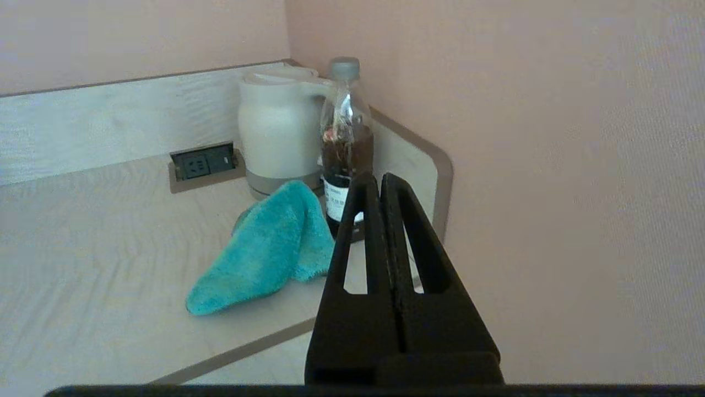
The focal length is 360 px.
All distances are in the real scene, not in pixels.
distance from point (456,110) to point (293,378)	307 millimetres
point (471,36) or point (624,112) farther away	point (471,36)
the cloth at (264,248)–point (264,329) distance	88 millimetres
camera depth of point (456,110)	343 millimetres
